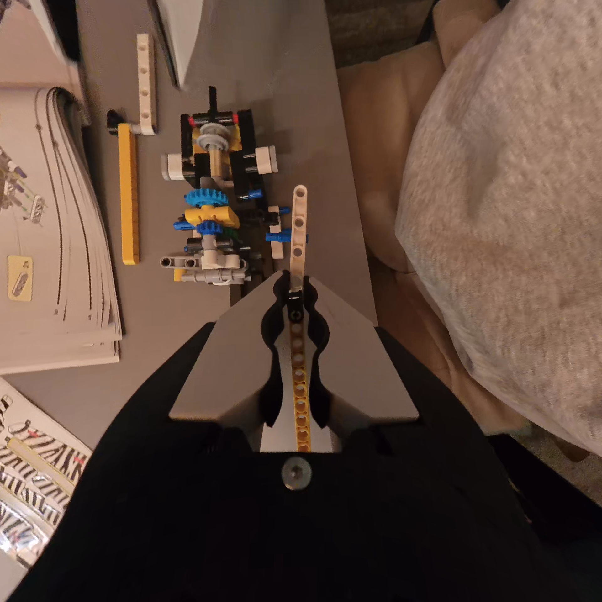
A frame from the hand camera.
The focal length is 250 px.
estimated 3D distance, the open manual at column 55, row 228 to the model at column 211, row 208	13.8 cm
the loose yellow beam at column 128, row 195 depth estimate	18.3 cm
the model at column 211, row 208 depth estimate	13.6 cm
viewer distance to the blue pin at column 277, row 236	14.2 cm
depth to the white beam at column 145, row 84	18.1 cm
